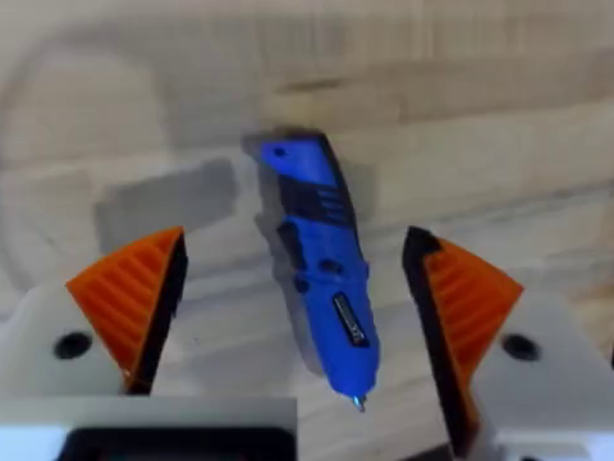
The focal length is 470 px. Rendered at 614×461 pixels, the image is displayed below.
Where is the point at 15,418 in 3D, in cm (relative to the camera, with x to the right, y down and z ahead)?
(-7.2, 4.6, 11.3)

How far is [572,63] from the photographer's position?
0.402m

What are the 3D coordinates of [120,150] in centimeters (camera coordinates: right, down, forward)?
(-11.0, -4.8, 27.3)

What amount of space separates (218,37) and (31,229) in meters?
0.158

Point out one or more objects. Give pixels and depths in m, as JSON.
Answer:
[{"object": "screwdriver", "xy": [320, 268], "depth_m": 0.305}]

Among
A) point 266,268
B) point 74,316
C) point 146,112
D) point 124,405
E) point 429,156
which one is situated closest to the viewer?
point 124,405

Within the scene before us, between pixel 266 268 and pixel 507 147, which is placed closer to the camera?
pixel 266 268

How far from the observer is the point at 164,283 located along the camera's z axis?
6.69 inches

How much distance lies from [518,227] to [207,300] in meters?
0.280

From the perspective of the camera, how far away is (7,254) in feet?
0.855

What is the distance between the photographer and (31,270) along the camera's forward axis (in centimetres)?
26.8

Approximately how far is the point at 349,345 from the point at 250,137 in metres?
0.155

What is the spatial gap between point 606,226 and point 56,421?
1.662ft

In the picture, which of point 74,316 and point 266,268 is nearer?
point 74,316

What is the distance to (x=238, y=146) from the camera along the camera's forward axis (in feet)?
0.990

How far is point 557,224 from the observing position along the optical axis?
1.450 ft

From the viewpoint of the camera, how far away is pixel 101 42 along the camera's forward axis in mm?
256

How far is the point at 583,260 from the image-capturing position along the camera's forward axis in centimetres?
47.1
